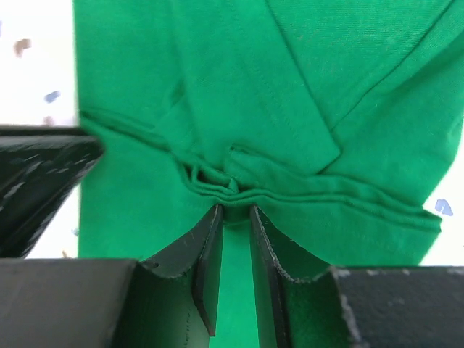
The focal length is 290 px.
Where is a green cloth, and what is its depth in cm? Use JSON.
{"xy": [312, 110], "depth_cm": 13.4}
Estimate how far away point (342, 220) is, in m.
0.14
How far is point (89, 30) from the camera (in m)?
0.16
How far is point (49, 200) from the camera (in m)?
0.15
